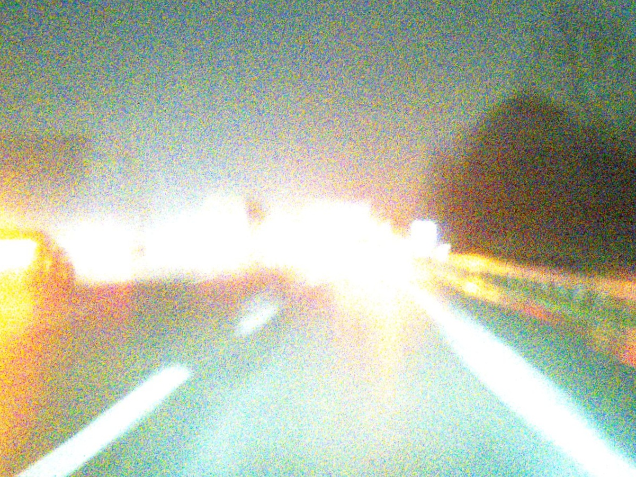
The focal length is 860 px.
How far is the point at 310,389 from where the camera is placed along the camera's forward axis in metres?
8.86

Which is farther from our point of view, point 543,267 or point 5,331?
point 543,267

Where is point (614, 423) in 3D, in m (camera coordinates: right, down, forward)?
(2.49, 1.49, 7.06)

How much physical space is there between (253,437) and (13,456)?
5.63 feet

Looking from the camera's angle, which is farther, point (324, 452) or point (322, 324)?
point (322, 324)

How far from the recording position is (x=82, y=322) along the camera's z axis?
597 inches

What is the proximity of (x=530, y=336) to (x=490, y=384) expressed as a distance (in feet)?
14.5

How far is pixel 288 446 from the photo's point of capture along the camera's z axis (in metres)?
6.48

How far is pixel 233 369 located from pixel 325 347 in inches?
101

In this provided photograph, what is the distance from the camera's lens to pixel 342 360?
1095cm

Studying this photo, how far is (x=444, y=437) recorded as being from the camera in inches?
263

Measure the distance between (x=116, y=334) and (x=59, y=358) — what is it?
8.79 ft

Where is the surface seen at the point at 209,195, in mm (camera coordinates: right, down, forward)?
(-6245, -2414, 50179)

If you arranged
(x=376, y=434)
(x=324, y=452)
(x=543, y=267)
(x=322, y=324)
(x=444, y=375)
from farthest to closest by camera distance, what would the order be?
(x=543, y=267), (x=322, y=324), (x=444, y=375), (x=376, y=434), (x=324, y=452)

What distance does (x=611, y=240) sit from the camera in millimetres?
29669

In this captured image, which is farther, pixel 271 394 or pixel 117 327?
pixel 117 327

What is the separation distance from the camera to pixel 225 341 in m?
12.8

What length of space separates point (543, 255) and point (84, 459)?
121 ft

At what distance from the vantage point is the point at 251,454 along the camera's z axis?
6243 millimetres

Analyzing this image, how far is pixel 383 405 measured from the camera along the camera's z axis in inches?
313

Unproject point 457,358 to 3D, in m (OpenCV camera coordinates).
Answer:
(1.83, 1.51, 11.12)

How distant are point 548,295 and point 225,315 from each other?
356 inches

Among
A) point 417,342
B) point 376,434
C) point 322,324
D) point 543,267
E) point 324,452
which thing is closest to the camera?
point 324,452
